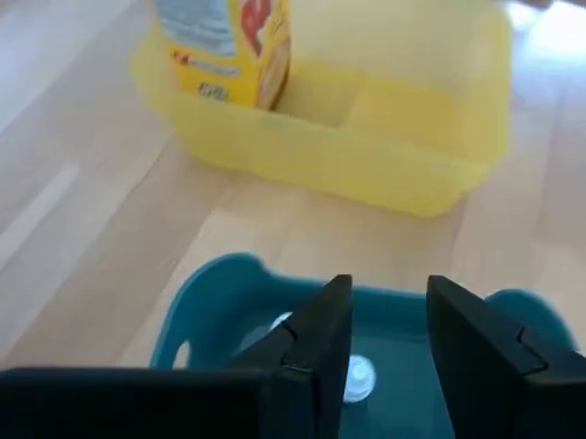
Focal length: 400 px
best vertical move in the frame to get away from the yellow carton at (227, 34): down
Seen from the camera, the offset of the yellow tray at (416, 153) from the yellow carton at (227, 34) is 0.09 meters to the right, 0.05 meters down and 0.00 meters forward.
